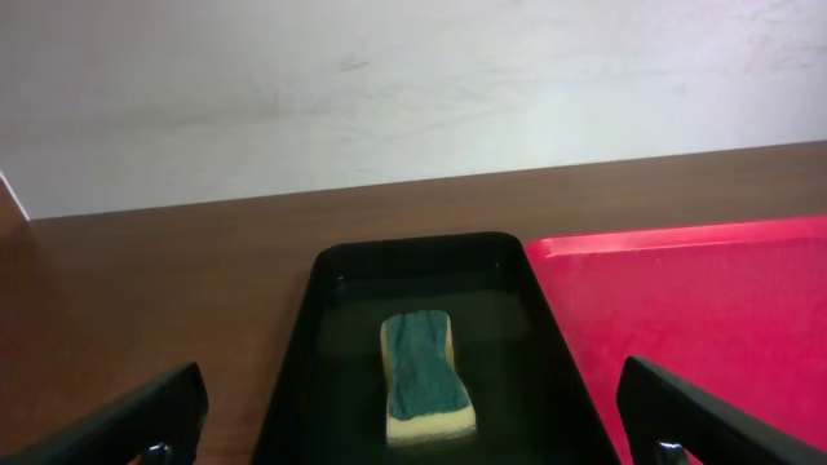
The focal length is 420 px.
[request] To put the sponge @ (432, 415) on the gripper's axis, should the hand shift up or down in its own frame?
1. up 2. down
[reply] 2.
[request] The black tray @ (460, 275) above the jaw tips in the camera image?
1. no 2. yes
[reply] 2.
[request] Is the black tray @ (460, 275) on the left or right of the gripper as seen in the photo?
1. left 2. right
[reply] 2.
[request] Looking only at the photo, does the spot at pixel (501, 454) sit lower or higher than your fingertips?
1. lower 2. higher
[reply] 1.
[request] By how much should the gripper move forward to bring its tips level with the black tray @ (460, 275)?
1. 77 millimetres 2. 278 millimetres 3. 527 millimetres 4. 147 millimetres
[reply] 2.
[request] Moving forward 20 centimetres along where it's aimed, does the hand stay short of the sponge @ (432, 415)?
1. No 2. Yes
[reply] 1.
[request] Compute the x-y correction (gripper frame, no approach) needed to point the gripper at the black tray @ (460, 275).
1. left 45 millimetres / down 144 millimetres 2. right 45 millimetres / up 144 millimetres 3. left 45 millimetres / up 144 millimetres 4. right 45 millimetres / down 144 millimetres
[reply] 4.
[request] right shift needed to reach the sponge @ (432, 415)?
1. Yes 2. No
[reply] 1.
